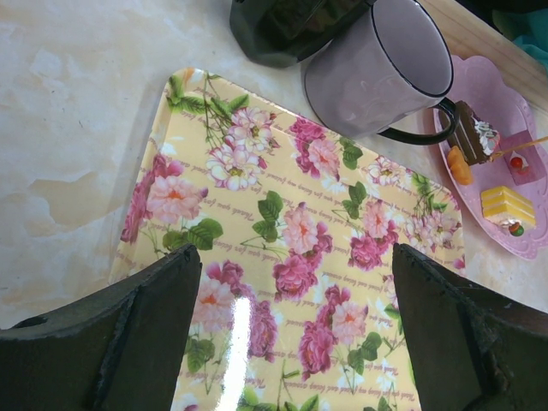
1. To put the yellow cake slice located at (507, 207) at the image centre by sliding the object itself, should it move left or right?
A: left B: right
A
2. To keep clear of the yellow cake slice located at (507, 207), which way should the gripper head, left or right, from the camera's view?
A: right B: left
B
